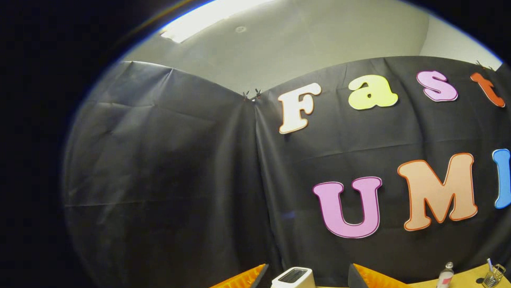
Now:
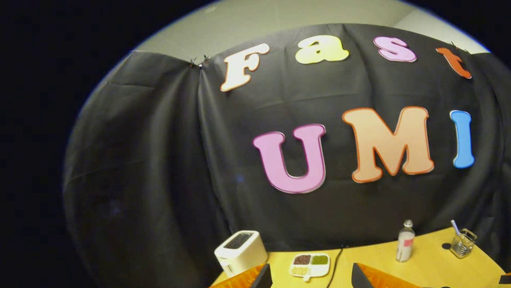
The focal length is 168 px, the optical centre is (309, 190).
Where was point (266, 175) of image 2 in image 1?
[324, 221]
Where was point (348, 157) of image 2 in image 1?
[401, 207]
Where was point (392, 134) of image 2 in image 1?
[442, 184]
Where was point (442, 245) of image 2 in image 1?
[476, 280]
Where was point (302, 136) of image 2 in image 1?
[360, 187]
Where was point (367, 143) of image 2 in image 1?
[418, 195]
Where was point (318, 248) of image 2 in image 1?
hidden
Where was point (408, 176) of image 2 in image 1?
[454, 222]
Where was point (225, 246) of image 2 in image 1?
[279, 279]
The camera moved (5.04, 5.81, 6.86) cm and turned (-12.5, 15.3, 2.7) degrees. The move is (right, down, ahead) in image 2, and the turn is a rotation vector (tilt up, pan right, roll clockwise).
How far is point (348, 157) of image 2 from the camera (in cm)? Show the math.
In image 1: (401, 207)
Lens distortion: too large to triangulate
Depth by eye: about 59.6 cm
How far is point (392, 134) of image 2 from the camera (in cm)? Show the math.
In image 1: (442, 184)
Lens distortion: too large to triangulate
Depth by eye: about 53.1 cm
